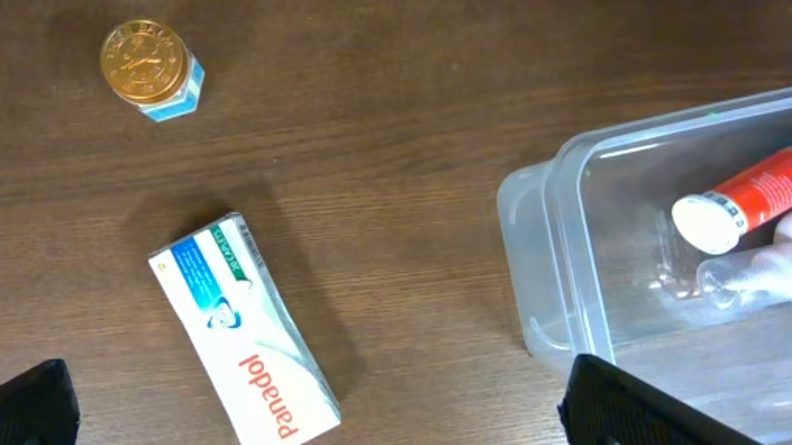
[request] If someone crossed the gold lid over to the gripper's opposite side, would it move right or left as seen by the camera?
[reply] Right.
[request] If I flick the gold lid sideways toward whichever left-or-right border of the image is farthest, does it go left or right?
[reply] Right.
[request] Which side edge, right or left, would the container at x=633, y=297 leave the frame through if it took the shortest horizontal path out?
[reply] Right.
